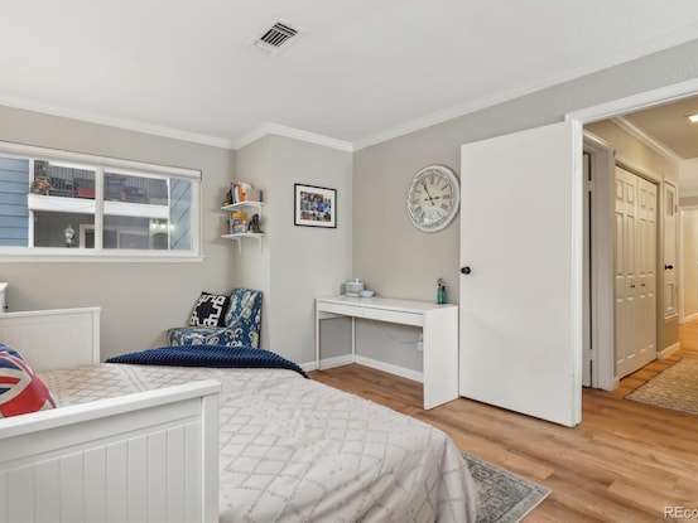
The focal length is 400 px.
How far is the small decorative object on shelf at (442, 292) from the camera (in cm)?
345.6
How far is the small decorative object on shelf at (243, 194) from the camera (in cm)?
392.4
